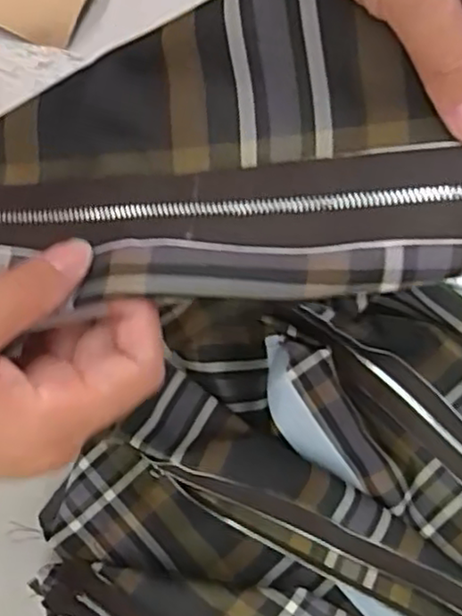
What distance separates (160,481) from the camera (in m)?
0.465

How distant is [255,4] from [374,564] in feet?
1.130

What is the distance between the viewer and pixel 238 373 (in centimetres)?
46.5

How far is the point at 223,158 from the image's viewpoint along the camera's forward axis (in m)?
0.262

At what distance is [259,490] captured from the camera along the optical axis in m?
0.442

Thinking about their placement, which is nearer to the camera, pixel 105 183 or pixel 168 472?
pixel 105 183

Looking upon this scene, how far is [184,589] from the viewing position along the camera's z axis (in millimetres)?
442

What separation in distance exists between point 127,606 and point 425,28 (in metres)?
0.375

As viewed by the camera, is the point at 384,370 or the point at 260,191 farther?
the point at 384,370

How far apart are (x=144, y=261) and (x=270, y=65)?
0.086 m

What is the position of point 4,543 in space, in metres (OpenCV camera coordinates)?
(-0.166, 0.171, 0.497)

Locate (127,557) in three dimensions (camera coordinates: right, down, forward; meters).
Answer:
(-0.069, 0.165, 0.451)

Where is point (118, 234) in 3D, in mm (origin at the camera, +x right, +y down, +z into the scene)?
(-41, -27, 253)

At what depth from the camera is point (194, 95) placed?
26.5 cm

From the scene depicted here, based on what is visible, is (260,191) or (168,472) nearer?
(260,191)

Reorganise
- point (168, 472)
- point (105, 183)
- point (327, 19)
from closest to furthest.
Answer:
point (327, 19) < point (105, 183) < point (168, 472)

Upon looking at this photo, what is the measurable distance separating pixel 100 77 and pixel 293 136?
83 mm

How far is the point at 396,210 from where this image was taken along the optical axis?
24.2cm

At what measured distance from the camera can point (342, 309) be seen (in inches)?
18.14

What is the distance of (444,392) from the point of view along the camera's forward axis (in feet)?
1.546

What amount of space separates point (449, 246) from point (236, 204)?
0.249ft

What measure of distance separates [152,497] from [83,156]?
0.268 metres

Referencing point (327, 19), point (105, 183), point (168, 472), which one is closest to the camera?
point (327, 19)
